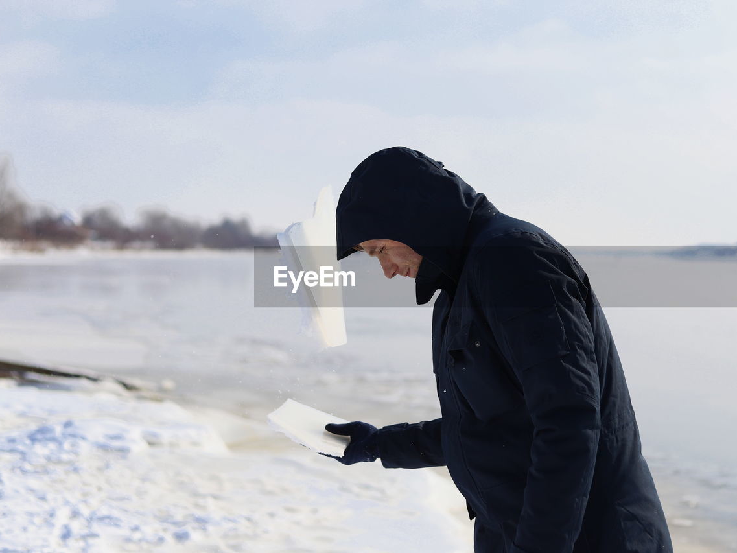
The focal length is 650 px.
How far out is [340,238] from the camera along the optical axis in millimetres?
1462

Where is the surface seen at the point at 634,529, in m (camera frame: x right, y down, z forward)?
(0.51, 0.48, 1.23)

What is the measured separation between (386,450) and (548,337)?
2.64 feet

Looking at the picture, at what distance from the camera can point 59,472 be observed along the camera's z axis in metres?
4.02

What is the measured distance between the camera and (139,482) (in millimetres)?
3981

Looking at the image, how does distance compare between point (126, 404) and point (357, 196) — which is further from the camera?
point (126, 404)

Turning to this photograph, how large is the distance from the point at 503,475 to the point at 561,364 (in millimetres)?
308

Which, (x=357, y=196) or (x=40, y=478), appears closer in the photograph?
(x=357, y=196)

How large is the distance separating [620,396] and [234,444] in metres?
4.63

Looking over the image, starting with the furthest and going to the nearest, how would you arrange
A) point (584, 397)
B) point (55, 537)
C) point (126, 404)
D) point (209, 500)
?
point (126, 404)
point (209, 500)
point (55, 537)
point (584, 397)

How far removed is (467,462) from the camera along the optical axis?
132cm

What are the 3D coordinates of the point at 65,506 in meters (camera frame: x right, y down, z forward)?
(-1.63, 1.24, 3.52)

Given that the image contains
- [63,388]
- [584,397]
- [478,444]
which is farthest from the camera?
[63,388]

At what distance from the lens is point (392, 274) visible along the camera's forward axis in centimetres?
153

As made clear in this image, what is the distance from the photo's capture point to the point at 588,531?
4.08 ft

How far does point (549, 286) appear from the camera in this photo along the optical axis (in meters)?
1.12

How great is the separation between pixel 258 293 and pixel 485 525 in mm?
18117

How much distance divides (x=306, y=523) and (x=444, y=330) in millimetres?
2508

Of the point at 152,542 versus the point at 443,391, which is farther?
the point at 152,542

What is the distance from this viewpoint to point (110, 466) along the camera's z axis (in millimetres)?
4206

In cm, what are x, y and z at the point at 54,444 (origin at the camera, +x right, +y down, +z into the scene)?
(-216, 116, 450)

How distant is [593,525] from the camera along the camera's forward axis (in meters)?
1.24

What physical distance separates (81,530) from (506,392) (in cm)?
285
